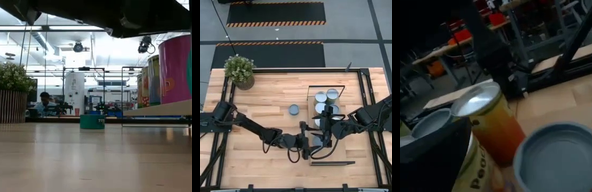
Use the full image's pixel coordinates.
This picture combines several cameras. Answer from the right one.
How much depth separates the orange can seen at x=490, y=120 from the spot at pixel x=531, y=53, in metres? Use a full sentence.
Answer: The depth of the spot at pixel x=531, y=53 exceeds that of the orange can seen at x=490, y=120 by 2.73 m.
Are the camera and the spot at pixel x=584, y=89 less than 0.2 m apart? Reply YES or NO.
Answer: NO
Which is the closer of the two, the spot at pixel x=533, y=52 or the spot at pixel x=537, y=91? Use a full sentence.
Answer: The spot at pixel x=533, y=52 and the spot at pixel x=537, y=91 differ in depth, and the closer of them is the spot at pixel x=537, y=91.
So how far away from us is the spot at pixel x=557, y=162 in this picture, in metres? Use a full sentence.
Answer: The spot at pixel x=557, y=162 has a depth from the camera of 0.13 m.
